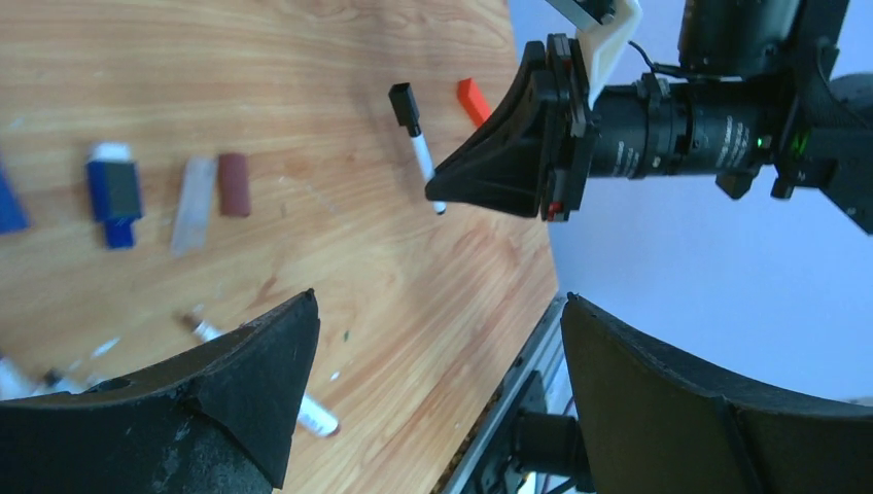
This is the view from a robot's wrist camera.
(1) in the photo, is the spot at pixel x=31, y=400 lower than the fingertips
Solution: Yes.
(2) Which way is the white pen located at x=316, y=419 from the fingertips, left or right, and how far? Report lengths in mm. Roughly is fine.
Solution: Probably 68mm left.
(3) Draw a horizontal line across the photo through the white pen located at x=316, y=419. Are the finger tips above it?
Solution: Yes.
